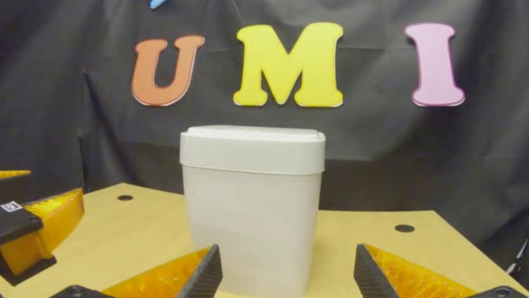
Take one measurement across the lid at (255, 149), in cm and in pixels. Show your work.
Physical size ≈ 19.0 cm
Edges: (181, 146), (324, 152)
Size in pixels = sqrt((324 - 181)^2 + (152 - 146)^2) = 143 px
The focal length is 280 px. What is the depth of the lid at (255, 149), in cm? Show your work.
Depth = focal length * physical size / size in pixels = 280 * 19.0 / 143 = 37.2 cm
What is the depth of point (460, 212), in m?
0.734
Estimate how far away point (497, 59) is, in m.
0.670
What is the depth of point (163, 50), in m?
0.940
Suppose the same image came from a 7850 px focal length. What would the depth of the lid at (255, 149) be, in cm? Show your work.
Depth = focal length * physical size / size in pixels = 7850 * 19.0 / 143 = 1043.0 cm
